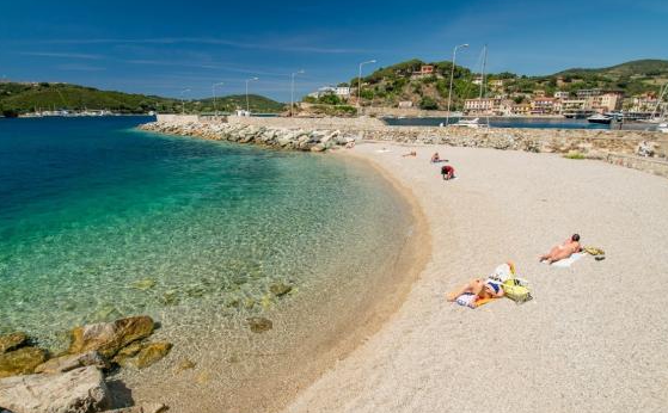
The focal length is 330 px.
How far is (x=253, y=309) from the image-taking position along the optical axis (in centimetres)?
888

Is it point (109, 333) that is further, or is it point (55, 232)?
point (55, 232)

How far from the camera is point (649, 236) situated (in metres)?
11.6

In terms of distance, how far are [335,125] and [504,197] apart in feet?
145

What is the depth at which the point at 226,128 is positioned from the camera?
60433mm

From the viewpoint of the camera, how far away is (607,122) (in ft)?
265

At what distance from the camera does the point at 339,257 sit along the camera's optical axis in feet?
38.8

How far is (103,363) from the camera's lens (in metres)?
6.58

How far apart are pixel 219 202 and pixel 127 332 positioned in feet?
39.8

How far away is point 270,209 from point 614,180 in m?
19.7

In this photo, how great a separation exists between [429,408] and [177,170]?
30.1 metres

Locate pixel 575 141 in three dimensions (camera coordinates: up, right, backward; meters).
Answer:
(6.61, 24.34, -35.14)

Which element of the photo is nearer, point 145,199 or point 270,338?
point 270,338

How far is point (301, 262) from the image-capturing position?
11.6m

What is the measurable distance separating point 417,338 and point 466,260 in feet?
14.7

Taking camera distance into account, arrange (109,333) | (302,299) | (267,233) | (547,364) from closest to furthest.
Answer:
1. (547,364)
2. (109,333)
3. (302,299)
4. (267,233)

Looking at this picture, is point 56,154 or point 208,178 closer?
point 208,178

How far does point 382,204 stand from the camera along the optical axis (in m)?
18.2

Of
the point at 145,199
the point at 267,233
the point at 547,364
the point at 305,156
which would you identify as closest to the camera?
the point at 547,364

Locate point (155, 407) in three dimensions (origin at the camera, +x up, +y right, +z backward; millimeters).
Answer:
(-3518, -3122, -5697)

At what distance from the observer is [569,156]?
2885cm

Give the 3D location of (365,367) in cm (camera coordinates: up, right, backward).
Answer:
(-309, 58, -647)

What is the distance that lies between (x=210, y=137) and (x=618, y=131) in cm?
5773
